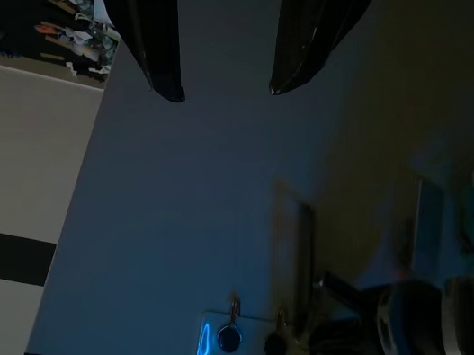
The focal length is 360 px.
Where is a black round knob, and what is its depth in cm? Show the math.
Position in the image: (228, 336)
Opposite edges: (218, 339), (241, 339)
Size in the image = 241 - 218 = 23 px
True size ~ 2.3 cm
Depth = focal length * true size / size in the image = 360 * 2.3 / 23 = 36.0 cm
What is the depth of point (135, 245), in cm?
35.0
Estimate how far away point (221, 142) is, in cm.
39.1
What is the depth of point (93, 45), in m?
1.63
